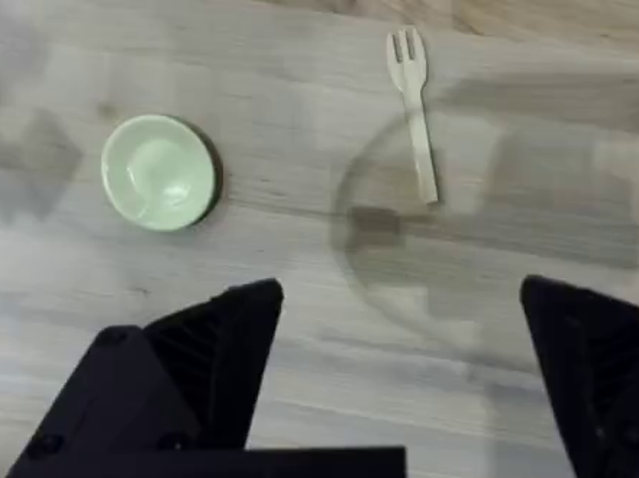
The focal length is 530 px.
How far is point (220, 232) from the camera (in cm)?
38.2
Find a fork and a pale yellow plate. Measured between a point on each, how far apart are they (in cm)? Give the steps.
Fork: at (406, 44), depth ~ 34.3 cm
Pale yellow plate: at (157, 165), depth ~ 37.0 cm
Difference in the image plane ~ 18.9 cm
Depth difference = 37.0 - 34.3 = 2.7 cm
Distance = sqrt(difference in the image plane**2 + depth difference**2) = sqrt(18.9**2 + 2.7**2) = 19.1 cm
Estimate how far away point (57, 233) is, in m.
0.391
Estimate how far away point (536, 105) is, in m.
0.349
